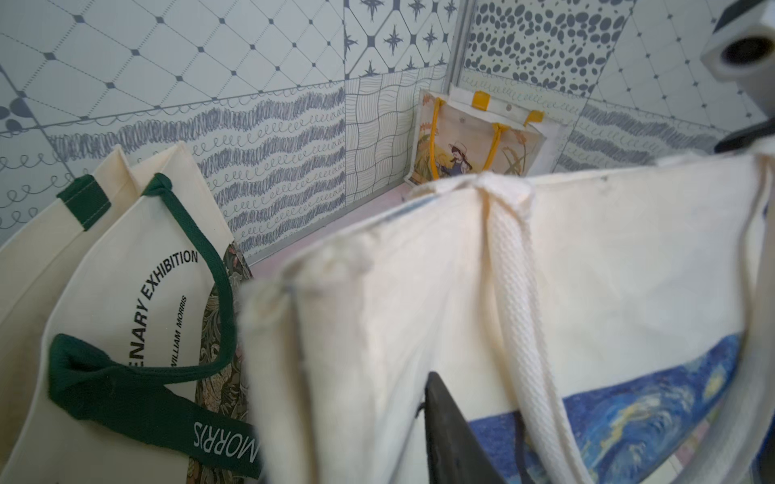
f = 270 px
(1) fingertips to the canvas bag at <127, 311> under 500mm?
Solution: Yep.
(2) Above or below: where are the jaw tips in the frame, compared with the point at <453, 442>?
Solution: Above.
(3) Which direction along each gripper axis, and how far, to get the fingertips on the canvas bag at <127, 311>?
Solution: Left by 198mm, down by 58mm and forward by 102mm.
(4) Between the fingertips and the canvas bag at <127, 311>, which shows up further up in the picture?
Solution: The canvas bag at <127, 311>.
